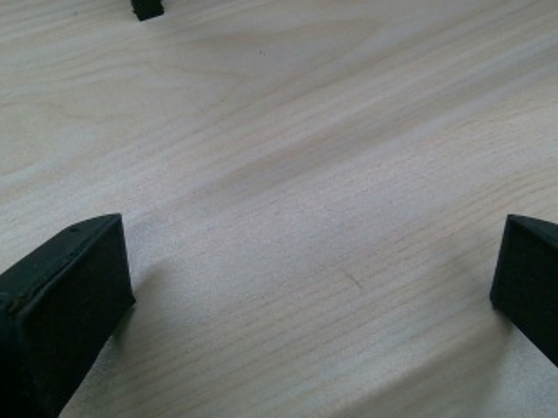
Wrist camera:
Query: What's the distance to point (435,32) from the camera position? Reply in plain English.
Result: Approximately 164 mm.
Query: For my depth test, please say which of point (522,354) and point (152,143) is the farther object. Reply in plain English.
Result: Point (152,143), by depth.
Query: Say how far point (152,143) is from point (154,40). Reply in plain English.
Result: Looks like 55 mm.
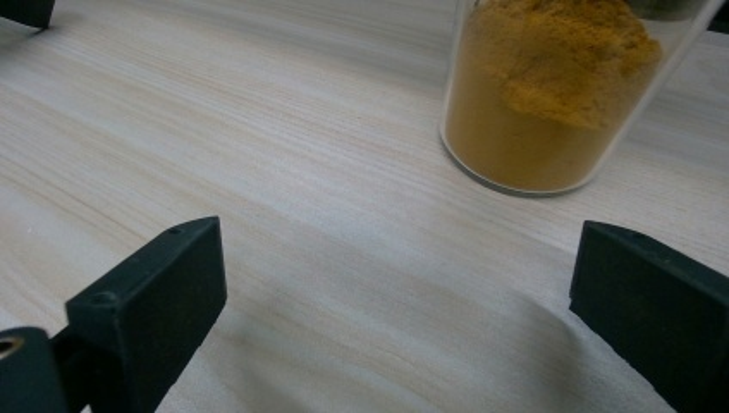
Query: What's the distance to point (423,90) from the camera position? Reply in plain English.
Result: Approximately 217 mm.
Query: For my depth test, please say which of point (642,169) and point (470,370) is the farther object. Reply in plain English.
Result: Point (642,169), by depth.
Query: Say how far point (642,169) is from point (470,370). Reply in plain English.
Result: Looks like 131 mm.
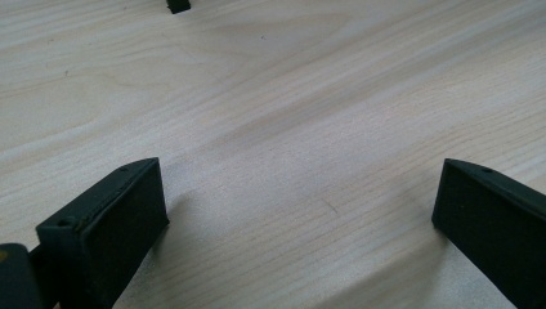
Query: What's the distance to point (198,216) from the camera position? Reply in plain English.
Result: Approximately 107 mm.
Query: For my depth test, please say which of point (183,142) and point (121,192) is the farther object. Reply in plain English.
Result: Point (183,142), by depth.
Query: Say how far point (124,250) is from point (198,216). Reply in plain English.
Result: Looks like 38 mm.
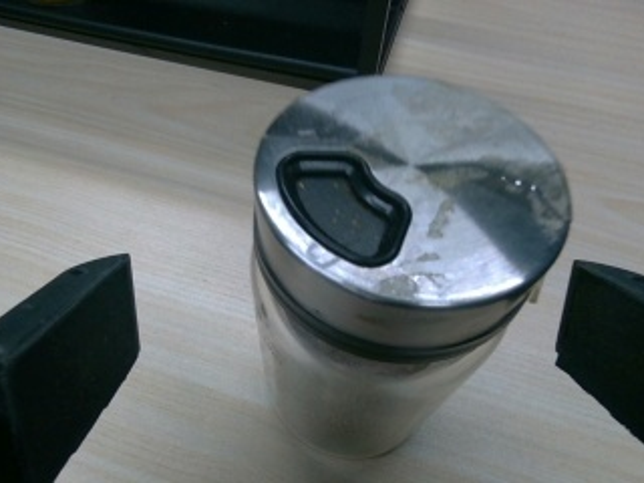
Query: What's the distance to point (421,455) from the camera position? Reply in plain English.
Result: Approximately 149 mm.
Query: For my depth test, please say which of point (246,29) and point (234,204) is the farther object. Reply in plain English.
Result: Point (246,29), by depth.
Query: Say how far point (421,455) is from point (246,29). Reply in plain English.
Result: Looks like 268 mm.
